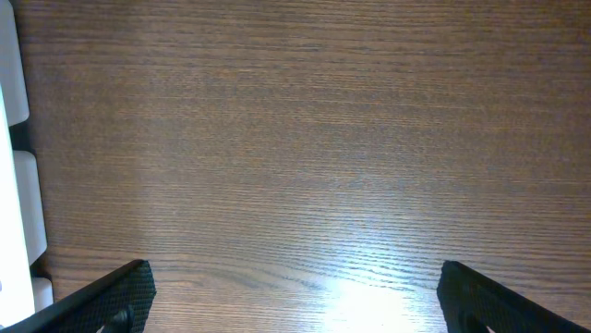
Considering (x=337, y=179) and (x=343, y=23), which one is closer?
(x=343, y=23)

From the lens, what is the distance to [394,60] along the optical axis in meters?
0.210

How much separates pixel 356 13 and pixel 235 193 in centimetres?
15.5

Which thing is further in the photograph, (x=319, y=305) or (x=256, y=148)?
(x=319, y=305)

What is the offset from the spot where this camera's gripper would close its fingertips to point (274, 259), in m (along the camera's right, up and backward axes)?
(-0.014, -0.041, -0.147)

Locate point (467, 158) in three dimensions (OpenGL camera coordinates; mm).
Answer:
(131, 5, -224)

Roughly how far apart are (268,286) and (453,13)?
0.245m

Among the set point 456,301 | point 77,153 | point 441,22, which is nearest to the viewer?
point 456,301

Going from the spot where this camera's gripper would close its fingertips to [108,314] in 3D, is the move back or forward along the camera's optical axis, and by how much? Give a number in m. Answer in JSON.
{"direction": "back", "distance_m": 0.021}

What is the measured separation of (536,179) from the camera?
0.745 ft

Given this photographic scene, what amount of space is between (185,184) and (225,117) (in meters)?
0.060

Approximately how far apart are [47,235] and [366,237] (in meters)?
0.255

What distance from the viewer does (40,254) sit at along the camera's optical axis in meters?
0.229

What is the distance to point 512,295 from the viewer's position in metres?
0.069

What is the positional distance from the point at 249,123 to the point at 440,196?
156mm

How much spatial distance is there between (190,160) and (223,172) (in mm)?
26

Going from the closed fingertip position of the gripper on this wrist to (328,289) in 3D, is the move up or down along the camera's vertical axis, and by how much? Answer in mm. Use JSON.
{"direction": "down", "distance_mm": 68}

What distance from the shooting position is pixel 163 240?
0.239 m

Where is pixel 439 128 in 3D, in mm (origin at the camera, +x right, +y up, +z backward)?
(108, 27, -219)

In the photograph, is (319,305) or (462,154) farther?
(319,305)

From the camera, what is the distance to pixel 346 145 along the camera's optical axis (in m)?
0.222

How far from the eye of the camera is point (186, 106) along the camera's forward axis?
0.217 m

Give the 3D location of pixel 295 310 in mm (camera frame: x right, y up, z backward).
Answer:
(3, -121, -251)

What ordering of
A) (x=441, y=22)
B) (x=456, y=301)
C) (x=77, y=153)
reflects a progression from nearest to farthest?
1. (x=456, y=301)
2. (x=441, y=22)
3. (x=77, y=153)

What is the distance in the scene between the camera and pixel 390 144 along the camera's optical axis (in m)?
0.222

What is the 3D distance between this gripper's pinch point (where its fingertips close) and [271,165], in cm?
13.6

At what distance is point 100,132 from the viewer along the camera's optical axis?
22.1 centimetres
